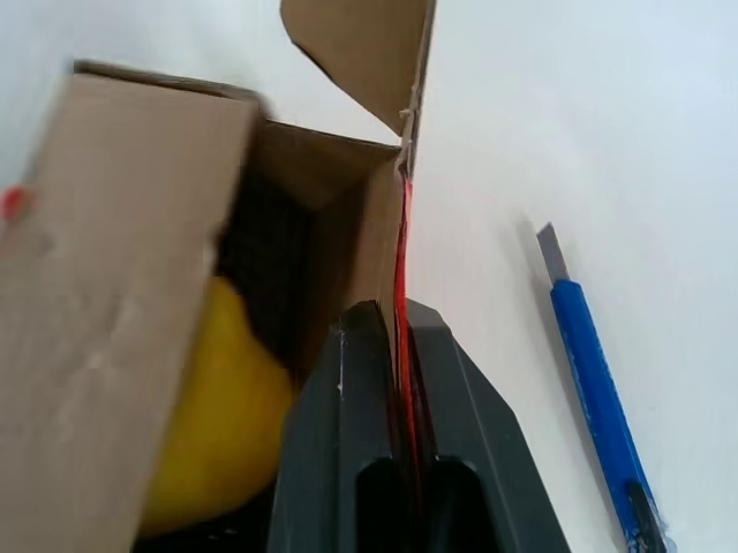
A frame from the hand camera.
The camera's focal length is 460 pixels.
farthest of the spot at pixel <347, 152> and the spot at pixel <120, 340>: The spot at pixel <347, 152>.
farthest of the spot at pixel <581, 319> and the spot at pixel <353, 318>: The spot at pixel <581, 319>.
farthest of the spot at pixel <416, 501> and the spot at pixel <536, 275>: The spot at pixel <536, 275>.
the spot at pixel <416, 501> / the spot at pixel <353, 318> distance: 30 mm.
range the spot at pixel <120, 340> to the spot at pixel <581, 319>: 170 mm.
